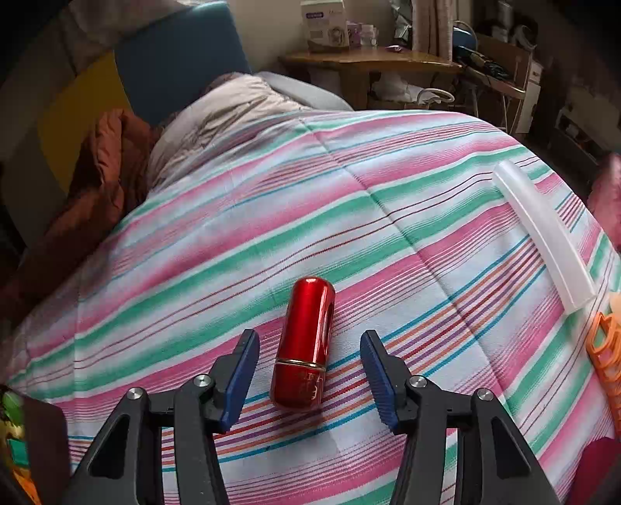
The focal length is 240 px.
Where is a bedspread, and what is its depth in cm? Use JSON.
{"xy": [233, 241], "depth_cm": 18.1}
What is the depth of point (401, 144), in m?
0.22
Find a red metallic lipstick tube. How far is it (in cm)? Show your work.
Pixel: (307, 345)
Opposite edges: (279, 338), (328, 346)
Span in the image = √((328 − 279)² + (346 − 338)²) = 50 px
Actual span ≈ 2.5 cm
Distance = focal length × actual span / span in the image = 240 × 2.5 / 50 = 12.0 cm
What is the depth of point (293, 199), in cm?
19.4
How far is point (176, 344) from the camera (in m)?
0.14
